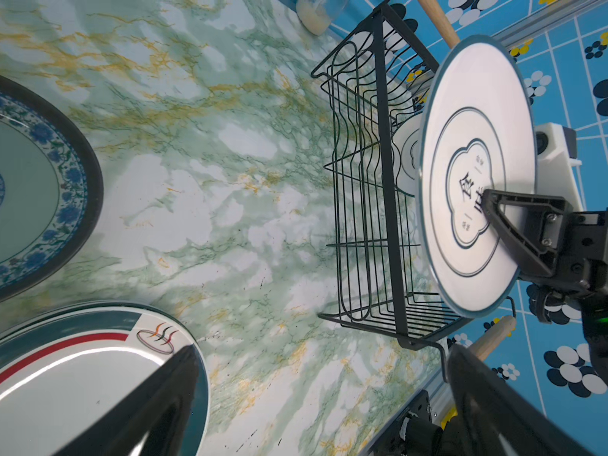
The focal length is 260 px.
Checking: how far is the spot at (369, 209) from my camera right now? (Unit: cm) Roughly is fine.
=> Approximately 52 cm.
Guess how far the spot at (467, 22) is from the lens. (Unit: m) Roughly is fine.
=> Approximately 0.56 m.
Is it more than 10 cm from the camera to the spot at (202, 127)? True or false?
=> True.
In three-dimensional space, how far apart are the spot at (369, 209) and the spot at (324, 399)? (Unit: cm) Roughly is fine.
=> Approximately 32 cm.
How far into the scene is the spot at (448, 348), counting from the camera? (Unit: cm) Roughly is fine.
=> Approximately 72 cm.
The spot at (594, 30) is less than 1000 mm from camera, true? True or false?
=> True.
